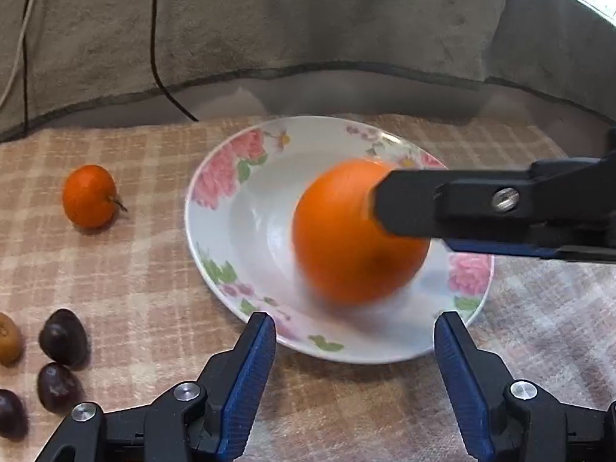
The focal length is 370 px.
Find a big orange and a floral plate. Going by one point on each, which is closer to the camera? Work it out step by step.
Big orange: pixel (348, 257), depth ≈ 14.4 cm
Floral plate: pixel (244, 193), depth ≈ 21.3 cm
Depths: 14.4 < 21.3
Closer to the camera: big orange
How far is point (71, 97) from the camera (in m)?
0.225
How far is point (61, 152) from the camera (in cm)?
21.2
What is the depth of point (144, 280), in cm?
17.4
